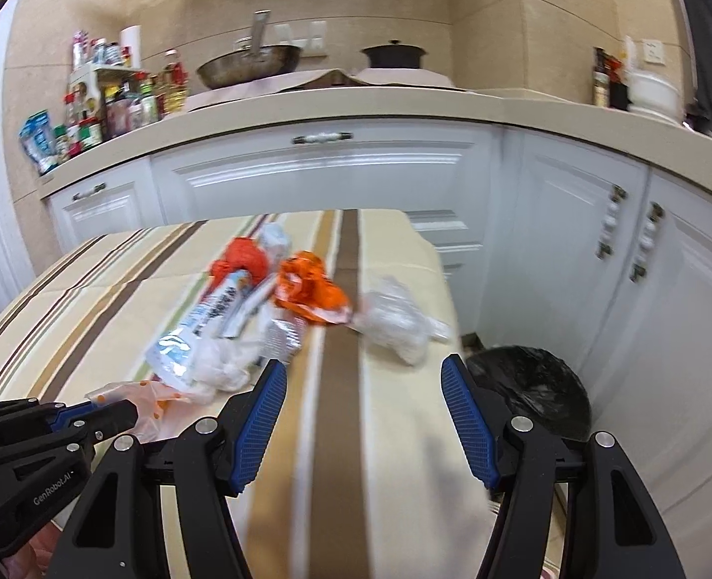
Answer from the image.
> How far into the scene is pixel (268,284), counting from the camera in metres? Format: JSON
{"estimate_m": 0.290}
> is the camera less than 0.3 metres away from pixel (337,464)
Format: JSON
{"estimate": true}
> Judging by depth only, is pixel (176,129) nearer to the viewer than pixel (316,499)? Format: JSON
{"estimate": false}
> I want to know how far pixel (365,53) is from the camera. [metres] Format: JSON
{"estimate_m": 0.699}
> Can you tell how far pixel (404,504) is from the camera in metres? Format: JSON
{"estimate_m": 0.126}
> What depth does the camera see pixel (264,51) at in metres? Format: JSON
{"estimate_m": 0.570}
